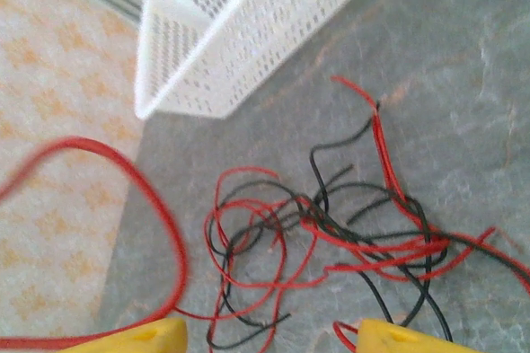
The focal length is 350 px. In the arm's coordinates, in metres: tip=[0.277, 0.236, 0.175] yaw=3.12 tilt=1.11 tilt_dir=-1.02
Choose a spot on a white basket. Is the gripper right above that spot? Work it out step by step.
White basket: pixel (211, 44)
Spot straight below the gripper: (485, 342)
Offset right in the image ≈ -0.136 m
Offset up in the image ≈ 0.253 m
Image right, in the arm's axes = (cos(yaw), sin(yaw)) = (cos(3.12), sin(3.12)) = (-1.000, 0.022)
Image up, in the arm's axes = (-sin(yaw), cos(yaw)) = (-0.022, -1.000)
Move = offset right · image right + offset up · image up = -0.136 · (-1.000, 0.022) + 0.253 · (-0.022, -1.000) = (0.130, -0.256) m
Target = tip + move = (0.277, 0.236) + (0.130, -0.256) = (0.407, -0.020) m
Distance to move = √(0.130² + (-0.256)²) = 0.287 m
Lined up (within 0.02 m)? 0.287 ≥ 0.02, so no
